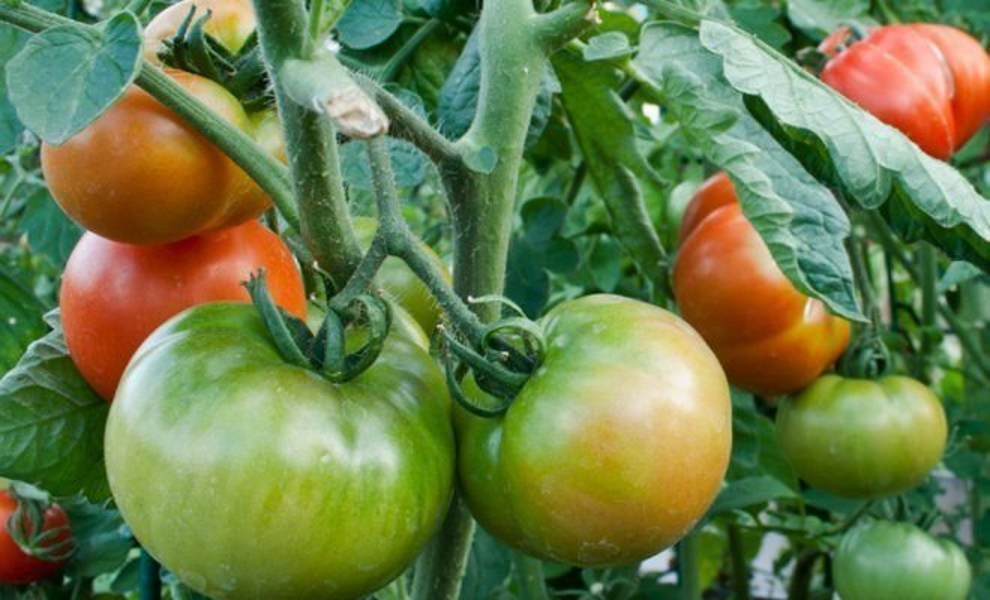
To fit around the tomato fruit at pixel x=602, y=437, the fingers should spread 0.080 m.
Based on the photo, the length of the ripe red tomato at pixel x=159, y=290 is estimated at 0.073 m.
Relative to the camera, the tomato fruit at pixel x=602, y=437 sits at a depth of 0.494 m.
